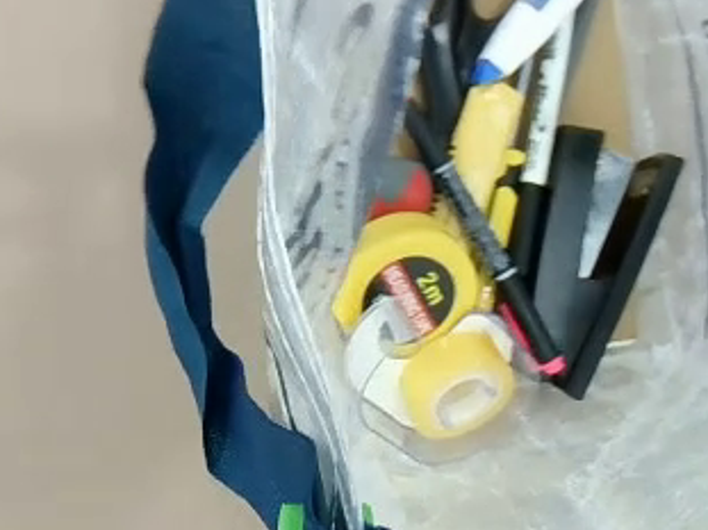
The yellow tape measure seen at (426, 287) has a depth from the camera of 33.4 cm.
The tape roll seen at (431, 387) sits 33.9 cm from the camera.
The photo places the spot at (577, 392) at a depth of 35.2 cm.
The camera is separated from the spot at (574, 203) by 34.0 cm.
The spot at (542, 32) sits 34.1 cm from the camera.
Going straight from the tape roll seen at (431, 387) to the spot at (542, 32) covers 15.9 cm.
